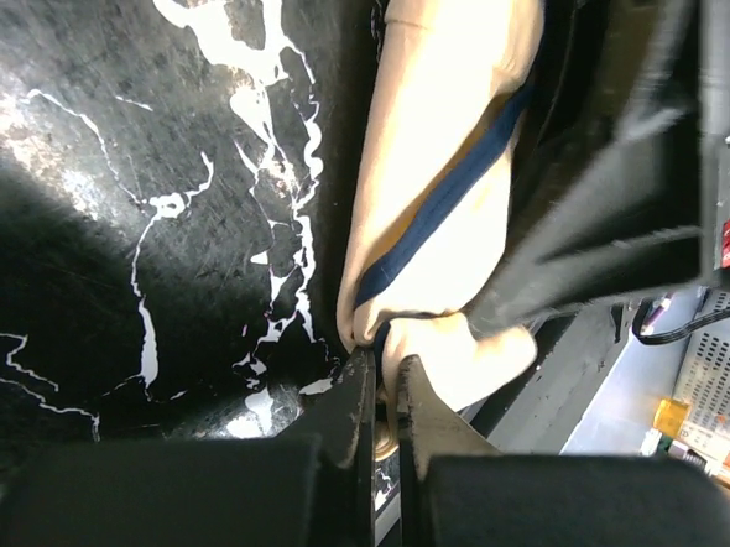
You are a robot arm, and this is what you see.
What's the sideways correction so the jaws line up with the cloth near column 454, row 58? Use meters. 0.015 meters right.
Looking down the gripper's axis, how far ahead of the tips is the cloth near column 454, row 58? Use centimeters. Approximately 3.8 centimeters.
